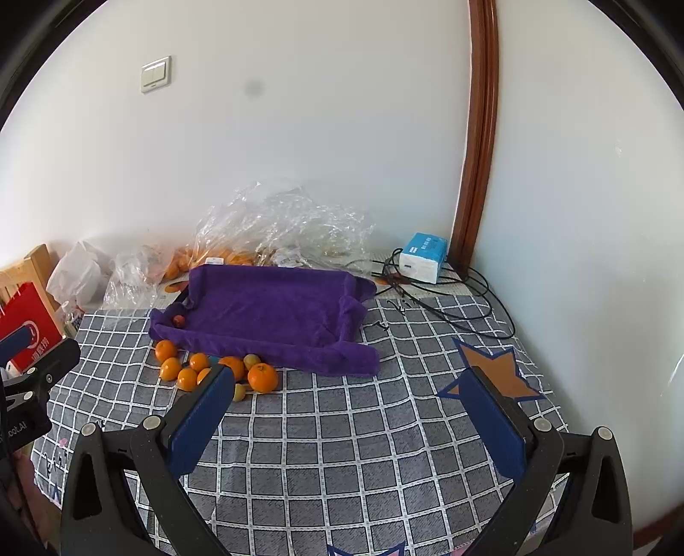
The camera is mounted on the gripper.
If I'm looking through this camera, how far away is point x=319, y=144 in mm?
About 534 millimetres
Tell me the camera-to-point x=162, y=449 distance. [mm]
About 52 millimetres
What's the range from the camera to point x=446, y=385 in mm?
About 345 millimetres
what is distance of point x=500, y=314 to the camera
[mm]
About 520 millimetres
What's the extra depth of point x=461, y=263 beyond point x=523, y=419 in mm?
About 629 millimetres
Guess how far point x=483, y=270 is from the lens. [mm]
About 633 millimetres
